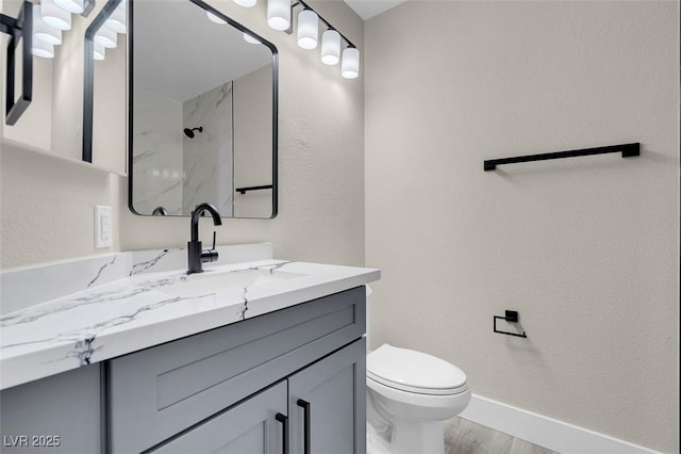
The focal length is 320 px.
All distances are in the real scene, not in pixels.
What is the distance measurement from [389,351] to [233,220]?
979mm

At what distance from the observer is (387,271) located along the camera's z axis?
6.88 feet

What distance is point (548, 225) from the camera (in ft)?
5.16

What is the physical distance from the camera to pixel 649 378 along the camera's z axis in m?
1.35

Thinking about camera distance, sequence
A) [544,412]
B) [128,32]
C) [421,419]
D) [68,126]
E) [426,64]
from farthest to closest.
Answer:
[426,64], [544,412], [421,419], [128,32], [68,126]

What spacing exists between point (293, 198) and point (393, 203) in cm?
71

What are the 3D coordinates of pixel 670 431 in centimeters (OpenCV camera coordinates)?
(135, 83, 132)

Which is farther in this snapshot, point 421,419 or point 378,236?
point 378,236

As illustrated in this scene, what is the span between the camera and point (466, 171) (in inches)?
71.1

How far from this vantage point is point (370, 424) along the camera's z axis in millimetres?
1584

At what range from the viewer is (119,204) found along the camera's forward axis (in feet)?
3.41

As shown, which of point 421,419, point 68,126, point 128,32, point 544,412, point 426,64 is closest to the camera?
point 68,126

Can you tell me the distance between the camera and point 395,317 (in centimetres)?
206

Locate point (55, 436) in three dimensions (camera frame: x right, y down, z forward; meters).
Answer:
(-0.39, 0.29, 0.45)

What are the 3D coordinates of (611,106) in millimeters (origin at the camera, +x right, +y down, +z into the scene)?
(1191, -531, 1429)

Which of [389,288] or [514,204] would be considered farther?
[389,288]

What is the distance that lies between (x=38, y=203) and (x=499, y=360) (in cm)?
194

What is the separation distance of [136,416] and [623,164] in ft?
6.15

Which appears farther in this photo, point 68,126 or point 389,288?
point 389,288

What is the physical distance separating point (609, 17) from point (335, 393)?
191 cm

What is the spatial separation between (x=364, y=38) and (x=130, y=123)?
170 cm

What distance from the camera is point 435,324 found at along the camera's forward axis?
6.24 ft

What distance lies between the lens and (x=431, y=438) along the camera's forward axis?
134 centimetres
